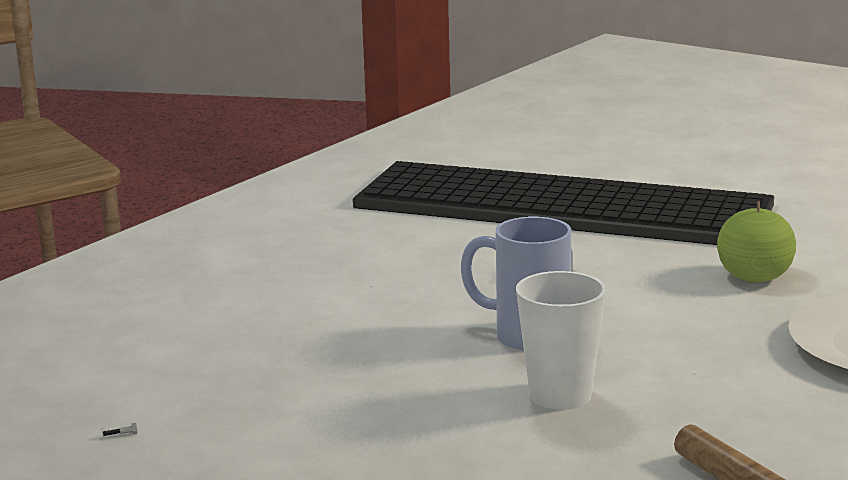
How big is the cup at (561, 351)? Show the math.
Real size: about 11.3 cm
Endpoints: (561, 271), (561, 409)
Size in the image = 409 - 271 = 138 px
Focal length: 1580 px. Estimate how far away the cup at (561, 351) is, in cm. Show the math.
Depth = focal length * real size / size in the image = 1580 * 11.3 / 138 = 129.4 cm
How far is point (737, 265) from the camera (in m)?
1.48
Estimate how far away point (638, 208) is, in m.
1.65
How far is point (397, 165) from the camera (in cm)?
180.6
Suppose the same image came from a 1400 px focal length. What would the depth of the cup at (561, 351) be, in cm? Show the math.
Depth = focal length * real size / size in the image = 1400 * 11.3 / 138 = 114.6 cm
